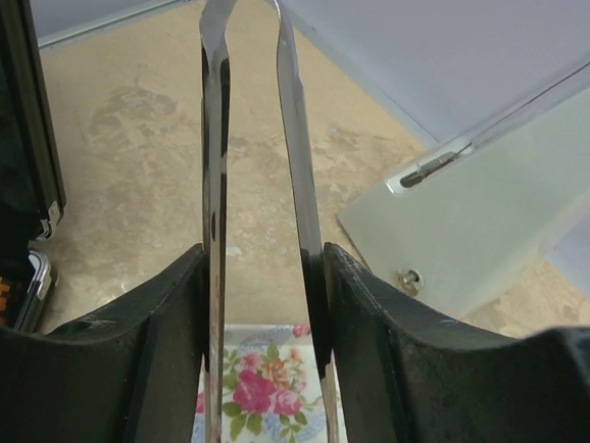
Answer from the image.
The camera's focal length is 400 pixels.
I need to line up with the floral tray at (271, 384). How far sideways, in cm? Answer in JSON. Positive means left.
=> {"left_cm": -0.1}
